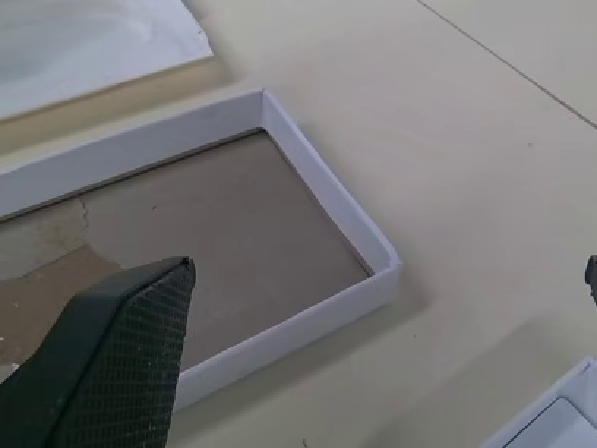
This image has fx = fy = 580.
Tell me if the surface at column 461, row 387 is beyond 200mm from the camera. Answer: No
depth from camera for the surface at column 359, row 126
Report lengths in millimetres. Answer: 235mm
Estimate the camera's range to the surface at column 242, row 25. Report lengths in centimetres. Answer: 27.9cm
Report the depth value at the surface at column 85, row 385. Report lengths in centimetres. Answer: 6.4cm
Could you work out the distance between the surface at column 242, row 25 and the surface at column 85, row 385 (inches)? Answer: 9.6in
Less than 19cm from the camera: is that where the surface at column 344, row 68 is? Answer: No
